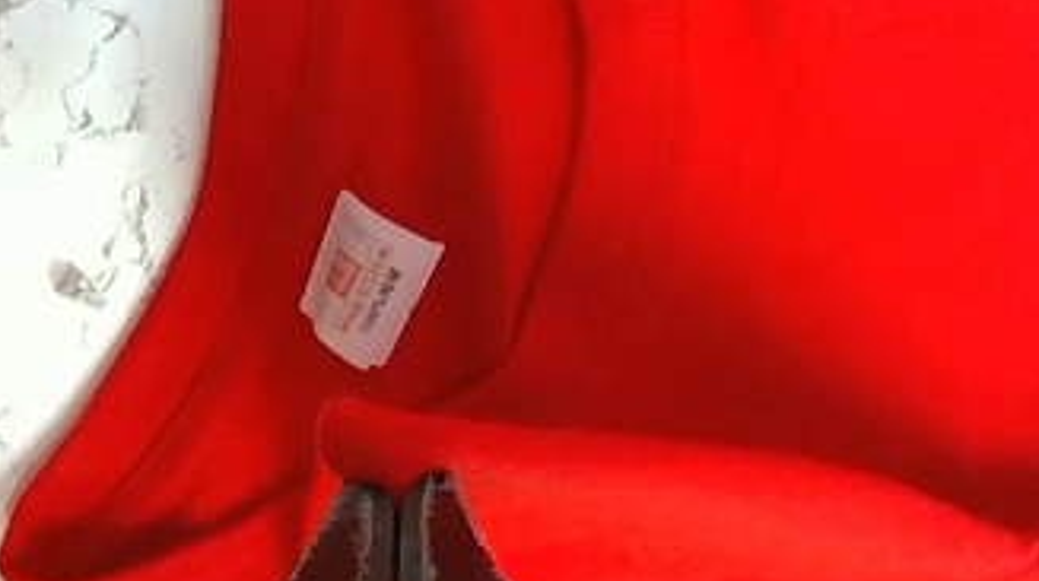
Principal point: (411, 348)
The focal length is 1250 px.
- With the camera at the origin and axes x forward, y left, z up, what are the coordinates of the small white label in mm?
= [227, 8, 13]
